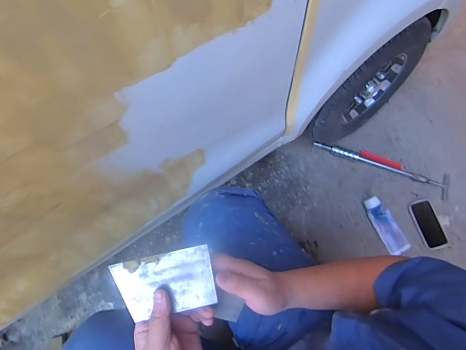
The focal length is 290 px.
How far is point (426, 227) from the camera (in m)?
1.011
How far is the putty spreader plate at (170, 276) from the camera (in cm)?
37.4
